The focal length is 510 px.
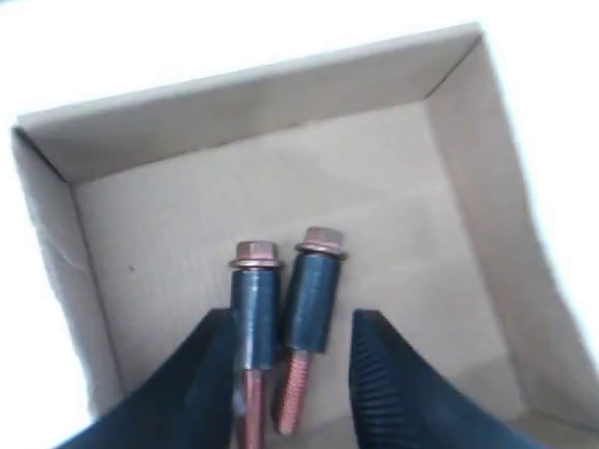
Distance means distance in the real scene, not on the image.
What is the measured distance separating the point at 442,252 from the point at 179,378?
0.137 meters

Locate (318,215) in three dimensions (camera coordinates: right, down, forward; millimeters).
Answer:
(7, -3, 191)

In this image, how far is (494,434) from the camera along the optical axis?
71mm

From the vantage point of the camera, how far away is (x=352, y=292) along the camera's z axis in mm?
185

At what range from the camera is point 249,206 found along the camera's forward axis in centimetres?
18.9

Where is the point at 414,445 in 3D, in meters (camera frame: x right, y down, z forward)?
(0.015, 0.030, 0.070)

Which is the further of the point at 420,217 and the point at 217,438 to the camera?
the point at 420,217

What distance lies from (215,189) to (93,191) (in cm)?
4.2

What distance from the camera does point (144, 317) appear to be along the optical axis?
0.170m

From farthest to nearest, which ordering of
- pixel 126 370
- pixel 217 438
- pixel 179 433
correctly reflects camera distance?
pixel 126 370 > pixel 217 438 > pixel 179 433

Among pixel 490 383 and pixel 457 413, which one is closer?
pixel 457 413

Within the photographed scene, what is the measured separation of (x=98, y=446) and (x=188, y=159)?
0.439ft

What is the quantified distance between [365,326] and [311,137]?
10.9 cm

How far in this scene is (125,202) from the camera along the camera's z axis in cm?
18.0

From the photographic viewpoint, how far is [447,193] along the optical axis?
0.672 ft

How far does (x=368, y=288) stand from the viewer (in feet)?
0.612

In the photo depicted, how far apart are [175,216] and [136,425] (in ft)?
0.385

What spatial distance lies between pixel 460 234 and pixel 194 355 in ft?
0.451

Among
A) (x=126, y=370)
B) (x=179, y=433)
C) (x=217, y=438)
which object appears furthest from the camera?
(x=126, y=370)

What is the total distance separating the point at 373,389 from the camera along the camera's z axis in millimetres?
96

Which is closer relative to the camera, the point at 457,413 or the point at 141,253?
the point at 457,413

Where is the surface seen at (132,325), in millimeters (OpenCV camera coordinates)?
(-55, 33, 169)

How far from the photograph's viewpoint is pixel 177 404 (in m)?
0.077
